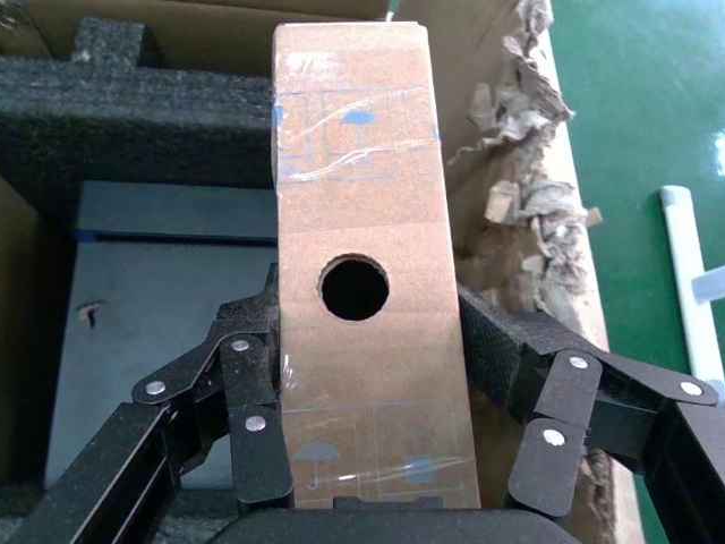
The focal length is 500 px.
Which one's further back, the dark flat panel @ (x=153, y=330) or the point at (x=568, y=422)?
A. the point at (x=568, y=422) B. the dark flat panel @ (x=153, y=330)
B.
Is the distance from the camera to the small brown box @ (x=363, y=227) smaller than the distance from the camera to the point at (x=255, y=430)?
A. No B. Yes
A.
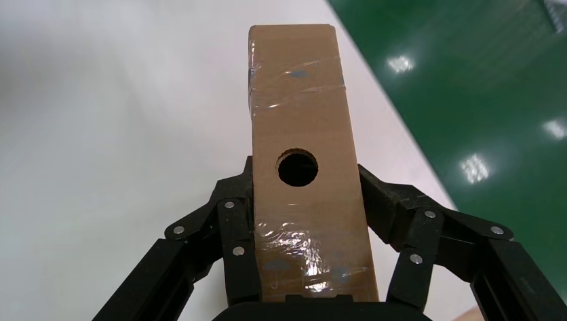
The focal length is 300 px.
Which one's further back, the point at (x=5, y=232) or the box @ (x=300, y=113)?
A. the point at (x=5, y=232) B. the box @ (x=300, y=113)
A.
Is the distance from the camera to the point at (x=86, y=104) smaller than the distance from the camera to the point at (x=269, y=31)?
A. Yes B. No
B.
